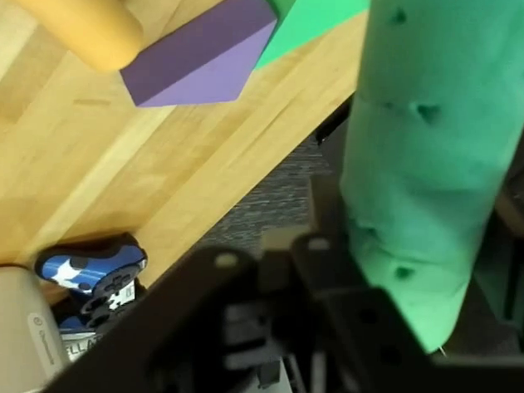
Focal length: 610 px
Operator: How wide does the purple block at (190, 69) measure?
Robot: 5.9 cm
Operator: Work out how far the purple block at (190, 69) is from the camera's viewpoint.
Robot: 37.6 cm
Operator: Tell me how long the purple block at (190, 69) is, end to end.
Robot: 10.1 cm
